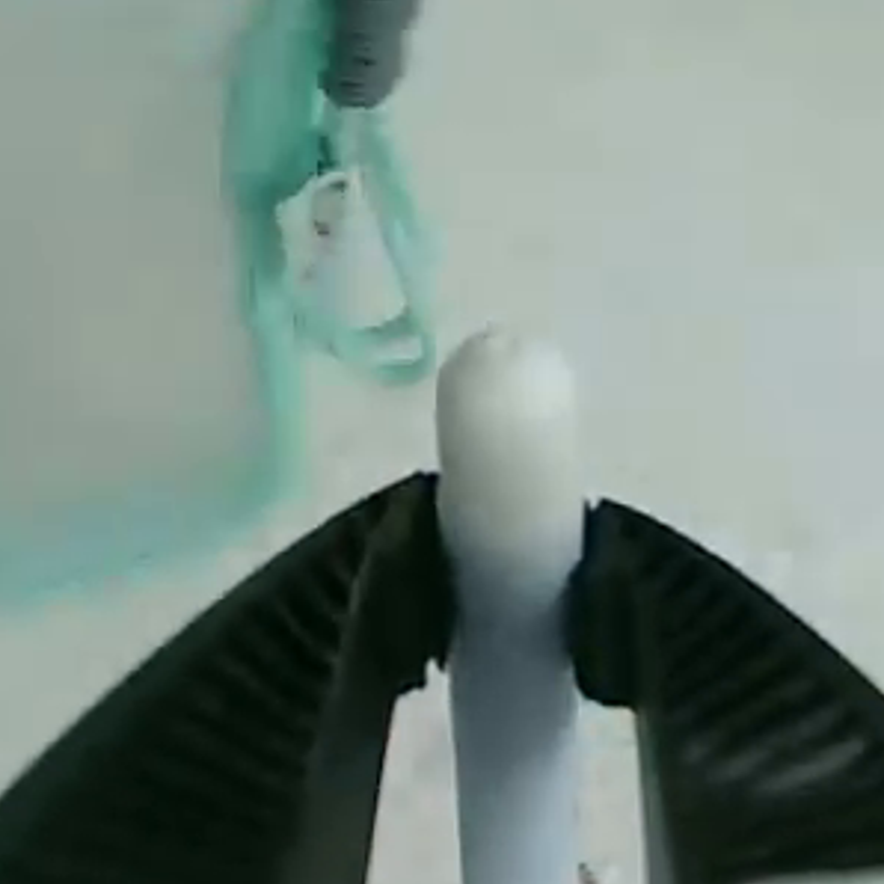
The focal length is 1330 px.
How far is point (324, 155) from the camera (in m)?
0.26
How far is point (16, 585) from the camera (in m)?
0.32
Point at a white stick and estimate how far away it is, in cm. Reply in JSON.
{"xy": [505, 428], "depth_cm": 12.2}
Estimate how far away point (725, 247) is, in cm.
41.7
